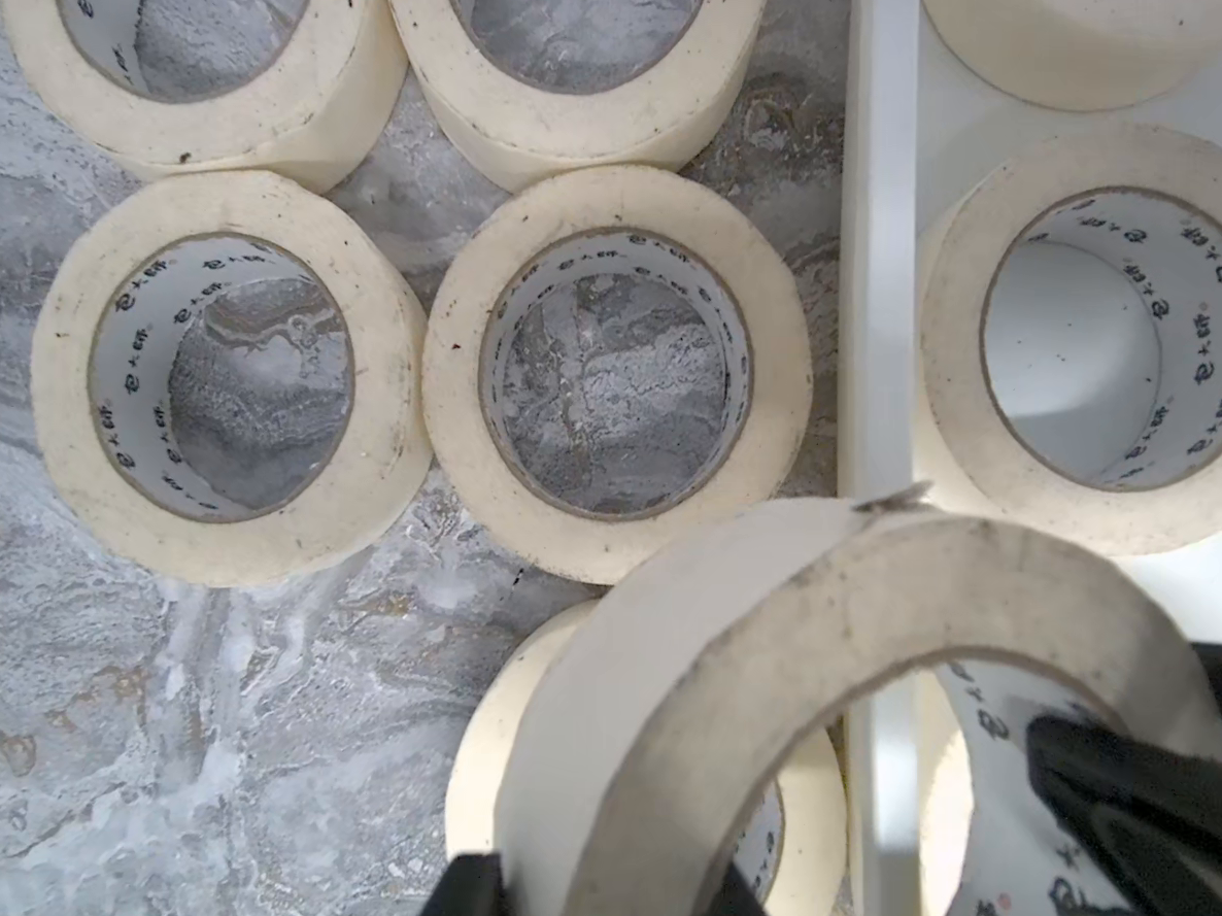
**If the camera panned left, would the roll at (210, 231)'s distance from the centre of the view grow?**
no

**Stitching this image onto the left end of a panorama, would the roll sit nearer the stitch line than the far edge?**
no

